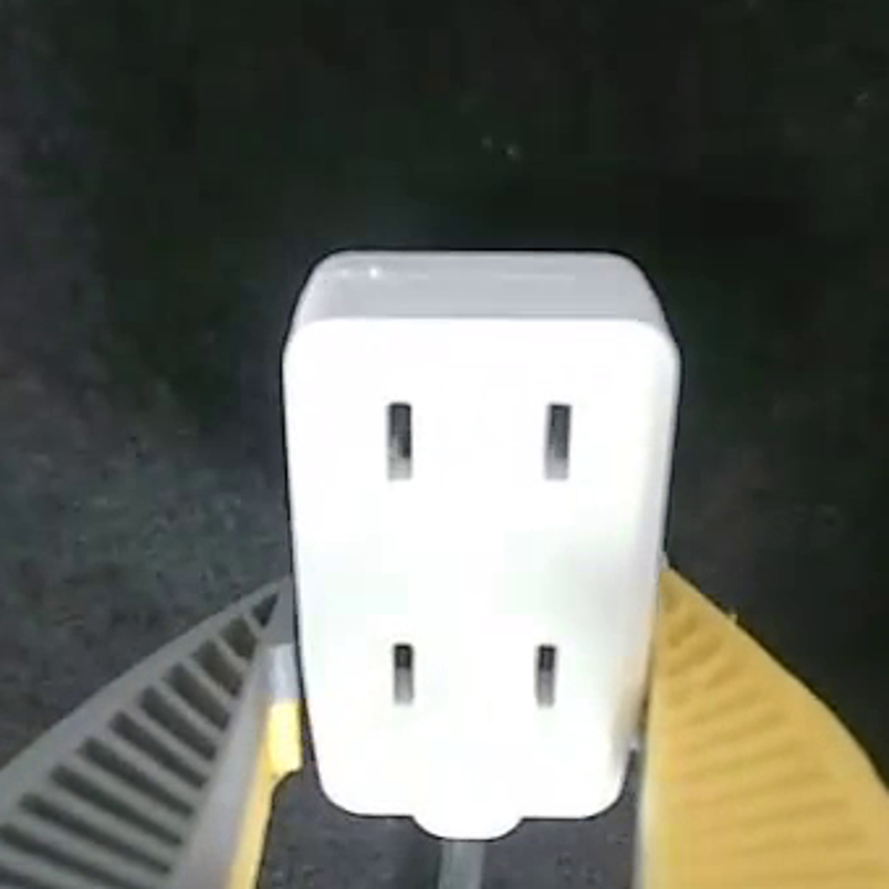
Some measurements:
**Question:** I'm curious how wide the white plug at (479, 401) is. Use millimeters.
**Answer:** 32 millimeters

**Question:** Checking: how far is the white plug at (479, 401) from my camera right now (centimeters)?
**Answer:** 9.8 centimeters

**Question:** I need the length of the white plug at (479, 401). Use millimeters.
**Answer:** 58 millimeters

